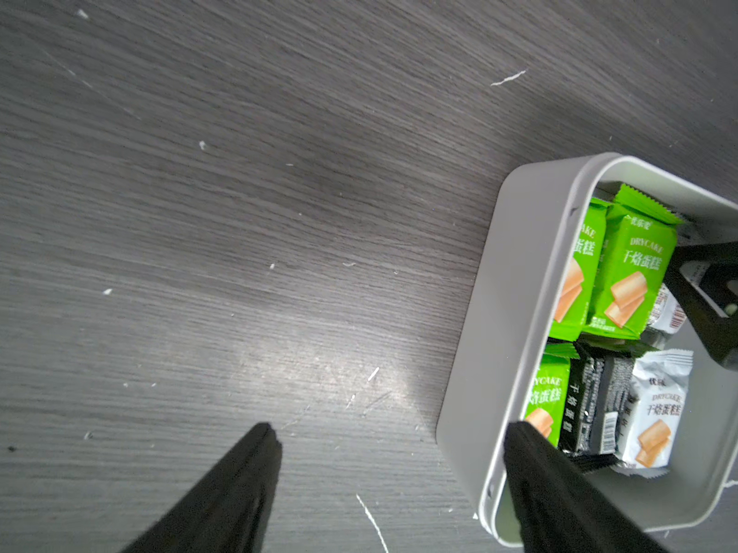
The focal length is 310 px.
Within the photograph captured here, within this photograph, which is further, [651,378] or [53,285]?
[651,378]

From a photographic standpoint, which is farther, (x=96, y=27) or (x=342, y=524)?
(x=342, y=524)

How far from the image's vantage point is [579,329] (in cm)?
16.9

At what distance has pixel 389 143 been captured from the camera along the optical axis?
157mm

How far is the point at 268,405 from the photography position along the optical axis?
0.554ft

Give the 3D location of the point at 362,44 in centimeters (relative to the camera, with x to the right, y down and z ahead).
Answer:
(-0.3, -10.3, 14.5)

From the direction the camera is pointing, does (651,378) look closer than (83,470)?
No

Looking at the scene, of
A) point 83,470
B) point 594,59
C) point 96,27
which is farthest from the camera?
point 594,59

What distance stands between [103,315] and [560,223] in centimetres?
20.4

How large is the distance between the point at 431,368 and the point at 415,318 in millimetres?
34

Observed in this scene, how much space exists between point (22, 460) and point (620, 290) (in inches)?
12.17

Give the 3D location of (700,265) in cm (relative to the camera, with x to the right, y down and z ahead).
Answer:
(20.4, -0.6, 18.1)

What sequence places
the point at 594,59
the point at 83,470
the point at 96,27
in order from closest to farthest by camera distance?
the point at 96,27
the point at 83,470
the point at 594,59

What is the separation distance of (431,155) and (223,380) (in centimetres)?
15.4

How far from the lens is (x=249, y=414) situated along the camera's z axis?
167 millimetres

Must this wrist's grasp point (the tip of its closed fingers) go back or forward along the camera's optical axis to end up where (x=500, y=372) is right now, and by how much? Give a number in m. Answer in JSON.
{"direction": "forward", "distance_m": 0.057}

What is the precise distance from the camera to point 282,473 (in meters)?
0.18

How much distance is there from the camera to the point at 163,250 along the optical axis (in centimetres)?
14.3

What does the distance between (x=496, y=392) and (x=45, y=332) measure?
205 mm

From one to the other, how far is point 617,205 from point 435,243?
0.10 metres

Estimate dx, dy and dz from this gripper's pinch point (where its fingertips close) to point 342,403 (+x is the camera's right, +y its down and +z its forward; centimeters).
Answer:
(-1.9, 2.0, 8.3)

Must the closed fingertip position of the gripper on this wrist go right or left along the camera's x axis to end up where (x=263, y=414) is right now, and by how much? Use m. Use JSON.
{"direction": "left", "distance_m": 0.060}

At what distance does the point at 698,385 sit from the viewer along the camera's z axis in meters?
0.21

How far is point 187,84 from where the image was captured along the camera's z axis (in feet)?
0.43

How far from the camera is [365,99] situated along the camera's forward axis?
0.15 m

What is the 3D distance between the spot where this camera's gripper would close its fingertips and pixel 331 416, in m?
0.09

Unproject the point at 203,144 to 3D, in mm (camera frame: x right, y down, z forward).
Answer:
(-73, -55, 138)
